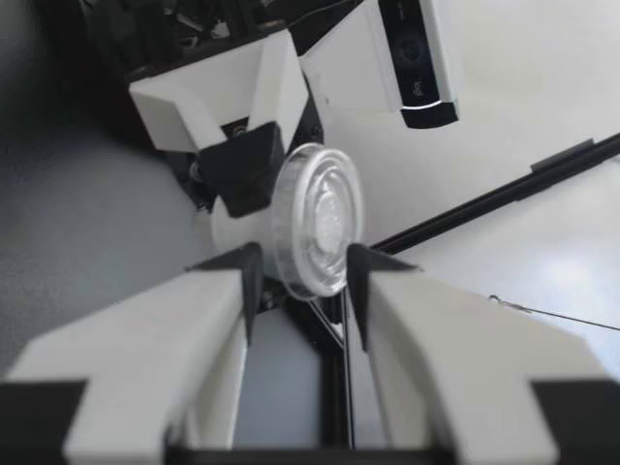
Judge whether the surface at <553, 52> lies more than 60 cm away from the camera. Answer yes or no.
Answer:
yes
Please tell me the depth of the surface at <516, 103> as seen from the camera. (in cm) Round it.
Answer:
76 cm
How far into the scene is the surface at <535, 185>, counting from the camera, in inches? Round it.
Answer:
29 in
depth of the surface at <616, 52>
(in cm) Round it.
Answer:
73 cm
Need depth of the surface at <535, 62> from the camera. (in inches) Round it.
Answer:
30 in
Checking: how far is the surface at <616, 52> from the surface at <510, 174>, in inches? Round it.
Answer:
7 in
